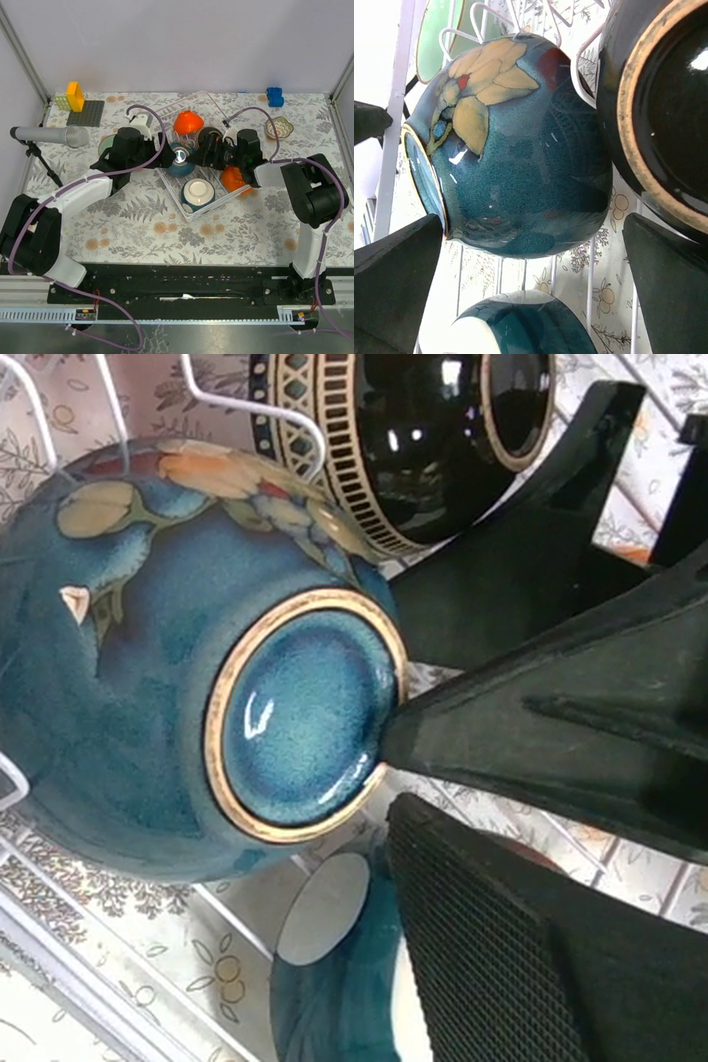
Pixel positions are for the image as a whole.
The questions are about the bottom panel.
Q1. delta depth the spot at (299, 495) vs the teal blue bowl at pixel (127, 671)?
A1. About 30 mm

Q2. the depth at the spot at (507, 955)?
A2. About 98 mm

Q3. Which sits further from the lens, the spot at (646, 356) or the spot at (135, 421)?
A3. The spot at (646, 356)

Q4. From the camera's point of view, is the spot at (117, 356) or the spot at (593, 838) farther away?
A4. The spot at (593, 838)

Q5. Could you work out the distance between the spot at (646, 356) and the spot at (135, 421)?
A5. About 305 mm

Q6. Camera-to-spot at (678, 590) range?
A6. About 184 mm

Q7. The spot at (117, 356) is how far from the teal blue bowl at pixel (127, 671)?
A7. About 190 mm

